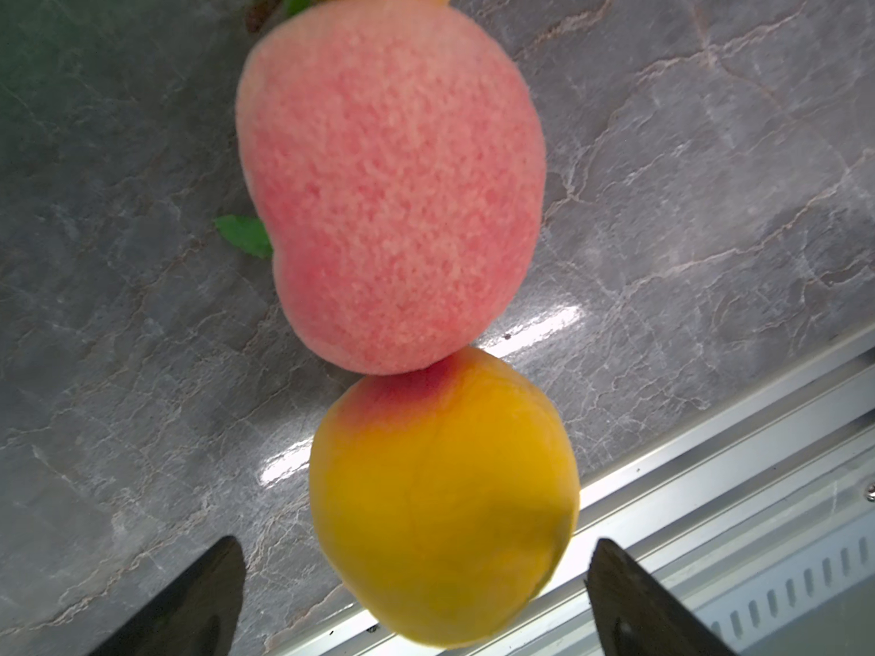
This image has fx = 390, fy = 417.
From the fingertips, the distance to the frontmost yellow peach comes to 1 inch.
